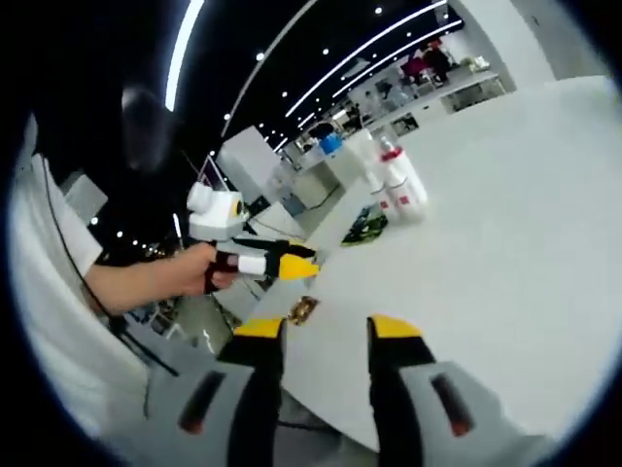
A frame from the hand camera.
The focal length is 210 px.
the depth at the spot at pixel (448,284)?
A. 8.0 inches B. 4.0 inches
A
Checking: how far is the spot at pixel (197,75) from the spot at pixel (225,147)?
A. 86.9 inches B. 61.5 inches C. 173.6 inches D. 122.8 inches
A
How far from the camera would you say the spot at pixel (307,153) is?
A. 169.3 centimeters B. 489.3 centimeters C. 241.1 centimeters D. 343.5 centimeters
D
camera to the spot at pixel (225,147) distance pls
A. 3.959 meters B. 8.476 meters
A
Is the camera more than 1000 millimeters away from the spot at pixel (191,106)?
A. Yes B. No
A
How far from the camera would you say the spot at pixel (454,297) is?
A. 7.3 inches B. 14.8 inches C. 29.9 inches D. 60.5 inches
A
